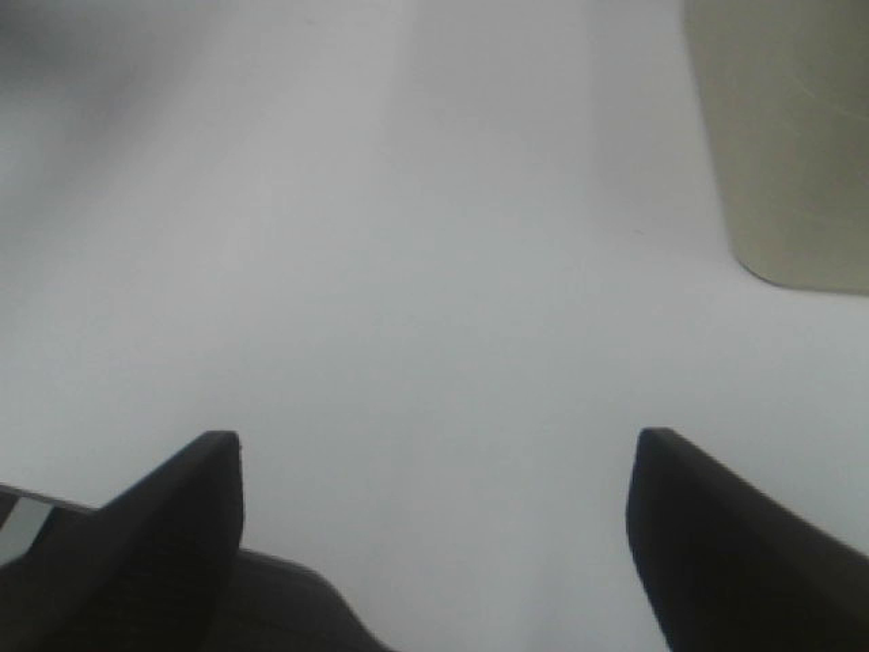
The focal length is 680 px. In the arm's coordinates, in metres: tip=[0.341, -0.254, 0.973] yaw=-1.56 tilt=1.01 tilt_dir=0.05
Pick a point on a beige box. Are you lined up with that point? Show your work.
Beige box: pixel (781, 136)
Where the gripper would land if lowered straight down: below the picture
Gap right in the picture ≈ 0.172 m
Gap up in the picture ≈ 0.226 m
Picture right, in the arm's axes = (cos(yaw), sin(yaw)) = (cos(-1.56), sin(-1.56)) = (0.011, -1.000)
Picture up, in the arm's axes = (-sin(yaw), cos(yaw)) = (1.000, 0.011)
Move = gap right × picture right + gap up × picture up = 0.172 × (0.011, -1.000) + 0.226 × (1.000, 0.011) = (0.228, -0.170) m
Goal = tip + move = (0.341, -0.254) + (0.228, -0.170) = (0.569, -0.424) m
Distance to move = √(0.228² + (-0.170)²) = 0.284 m
Lined up (within 0.02 m)? 0.284 ≥ 0.02, so no
